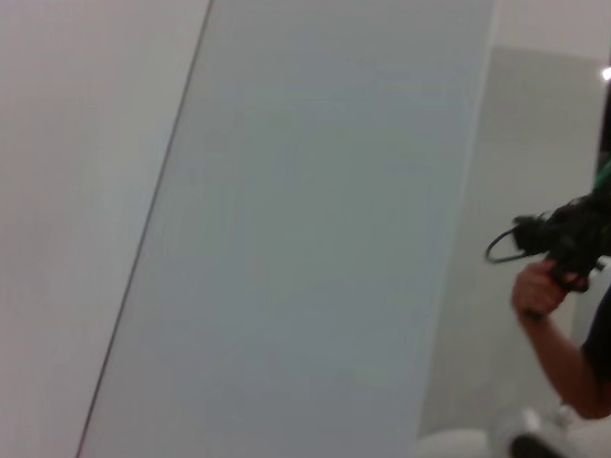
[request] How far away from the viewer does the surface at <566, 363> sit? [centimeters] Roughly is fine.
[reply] 120 centimeters
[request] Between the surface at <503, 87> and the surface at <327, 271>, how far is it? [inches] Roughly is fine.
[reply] 38 inches
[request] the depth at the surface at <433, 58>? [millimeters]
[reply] 858 millimeters
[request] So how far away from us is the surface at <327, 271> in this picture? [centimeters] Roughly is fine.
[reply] 81 centimeters
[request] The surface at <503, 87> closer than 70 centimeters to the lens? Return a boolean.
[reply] False
